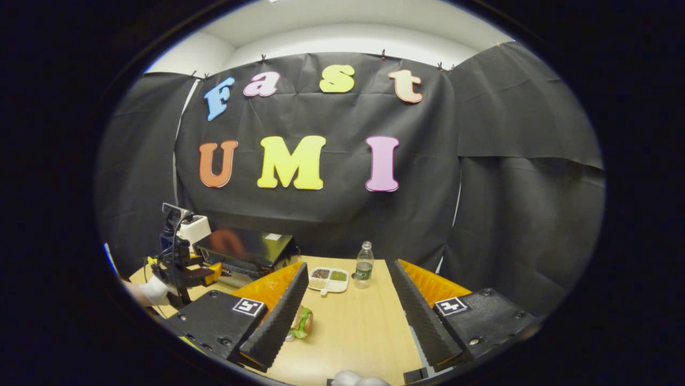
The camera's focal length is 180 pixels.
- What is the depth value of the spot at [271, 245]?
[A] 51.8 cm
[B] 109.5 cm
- A
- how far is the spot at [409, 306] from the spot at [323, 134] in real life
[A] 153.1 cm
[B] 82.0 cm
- B
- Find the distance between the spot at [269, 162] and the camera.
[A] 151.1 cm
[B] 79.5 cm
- B
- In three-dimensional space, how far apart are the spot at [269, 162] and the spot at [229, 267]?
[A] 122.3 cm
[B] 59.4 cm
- B
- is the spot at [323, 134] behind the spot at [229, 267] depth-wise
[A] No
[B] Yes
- B
